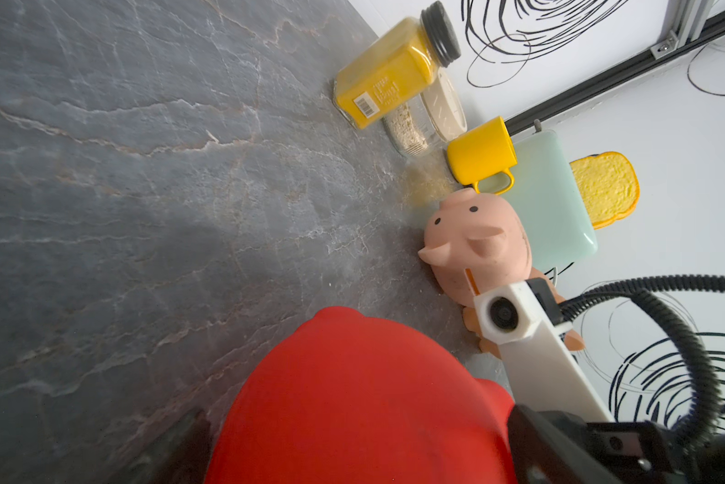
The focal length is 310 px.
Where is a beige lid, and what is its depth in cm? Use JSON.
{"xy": [442, 104], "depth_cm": 31.8}
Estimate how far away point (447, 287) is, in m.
0.323
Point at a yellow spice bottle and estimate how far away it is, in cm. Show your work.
Pixel: (397, 67)
Edges: (378, 40), (420, 92)
Size in the image = √((420 - 378)² + (92 - 40)²) = 67 px
Physical size ≈ 5.3 cm
Distance from the camera = focal length × physical size / size in the image = 310 × 5.3 / 67 = 24.5 cm
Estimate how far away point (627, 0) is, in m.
0.516
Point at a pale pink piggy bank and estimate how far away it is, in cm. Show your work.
Pixel: (476, 251)
Edges: (431, 266), (519, 220)
Size in the image = √((519 - 431)² + (266 - 220)²) = 99 px
Physical size ≈ 9.3 cm
Distance from the camera = focal length × physical size / size in the image = 310 × 9.3 / 99 = 29.1 cm
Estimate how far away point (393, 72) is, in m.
0.249
